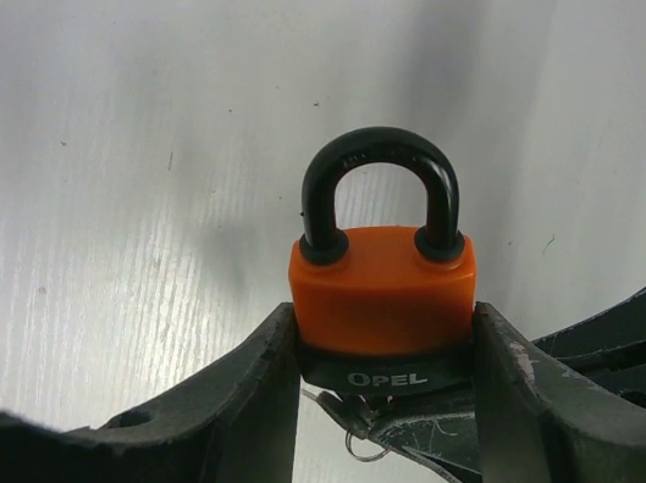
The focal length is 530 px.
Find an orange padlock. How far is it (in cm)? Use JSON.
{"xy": [382, 278], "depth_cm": 11.4}
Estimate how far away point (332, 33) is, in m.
0.249
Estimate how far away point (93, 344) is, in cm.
22.0
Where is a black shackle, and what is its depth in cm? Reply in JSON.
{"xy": [364, 146], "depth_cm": 9.8}
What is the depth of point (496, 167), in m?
0.329
